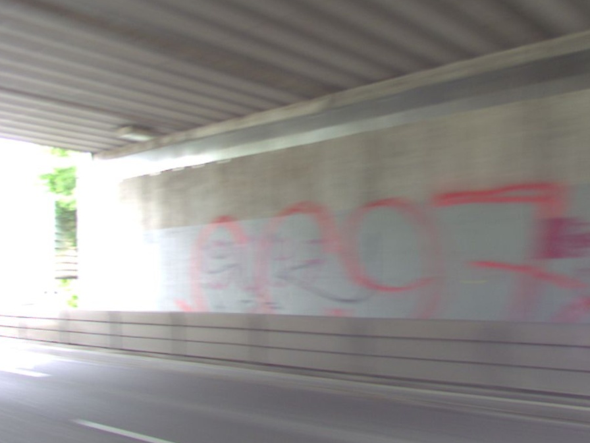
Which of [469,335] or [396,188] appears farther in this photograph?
[396,188]

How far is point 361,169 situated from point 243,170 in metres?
3.33

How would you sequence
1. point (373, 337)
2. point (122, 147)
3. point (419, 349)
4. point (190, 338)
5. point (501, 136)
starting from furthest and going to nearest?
point (122, 147) → point (190, 338) → point (501, 136) → point (373, 337) → point (419, 349)

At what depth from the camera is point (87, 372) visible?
11.4 meters

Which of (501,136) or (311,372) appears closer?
(311,372)

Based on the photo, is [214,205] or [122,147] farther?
[122,147]

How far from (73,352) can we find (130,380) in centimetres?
395

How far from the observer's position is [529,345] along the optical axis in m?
7.02

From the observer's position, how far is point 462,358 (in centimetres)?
758

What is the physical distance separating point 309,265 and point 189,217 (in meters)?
4.06

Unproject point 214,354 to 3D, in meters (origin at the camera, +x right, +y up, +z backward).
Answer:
(-1.31, -2.13, -10.94)

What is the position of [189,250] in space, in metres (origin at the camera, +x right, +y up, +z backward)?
(-2.42, -0.68, -15.73)

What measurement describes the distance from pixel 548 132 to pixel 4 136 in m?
12.9

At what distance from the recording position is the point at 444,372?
25.3 feet

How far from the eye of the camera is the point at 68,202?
975 inches

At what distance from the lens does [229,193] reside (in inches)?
580

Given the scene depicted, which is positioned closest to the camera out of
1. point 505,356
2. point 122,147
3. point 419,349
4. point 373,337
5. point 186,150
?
point 505,356

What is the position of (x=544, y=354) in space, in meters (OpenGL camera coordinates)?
(2.71, -1.39, -6.83)

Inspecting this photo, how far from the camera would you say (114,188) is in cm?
1829

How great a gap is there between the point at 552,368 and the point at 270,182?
807 centimetres

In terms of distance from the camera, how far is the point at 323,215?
41.6 feet

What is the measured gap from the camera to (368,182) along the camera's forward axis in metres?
11.9

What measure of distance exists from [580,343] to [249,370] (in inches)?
201
